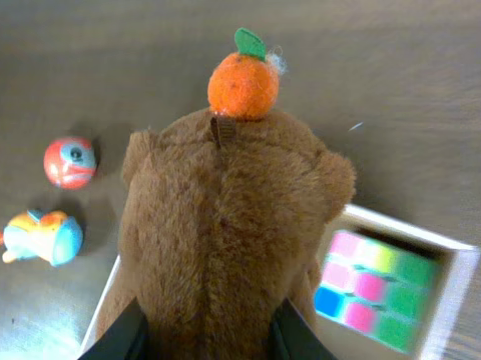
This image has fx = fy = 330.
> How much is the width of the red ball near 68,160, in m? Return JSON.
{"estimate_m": 0.056}
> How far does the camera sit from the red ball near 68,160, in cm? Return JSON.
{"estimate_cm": 36.7}
